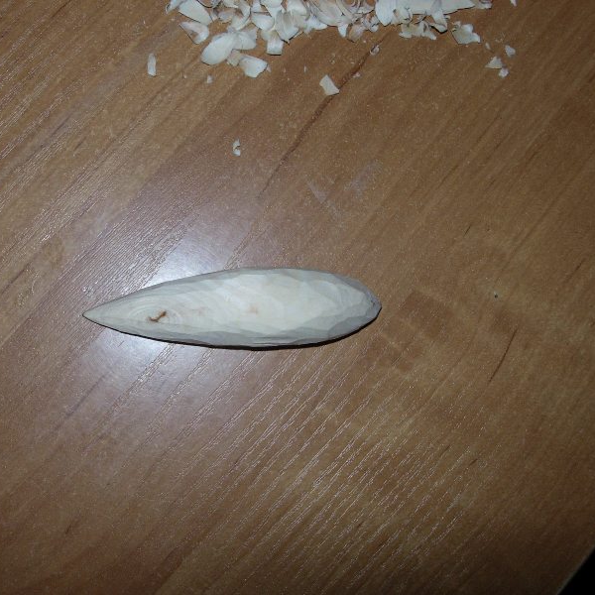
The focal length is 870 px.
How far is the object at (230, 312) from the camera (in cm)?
35.0
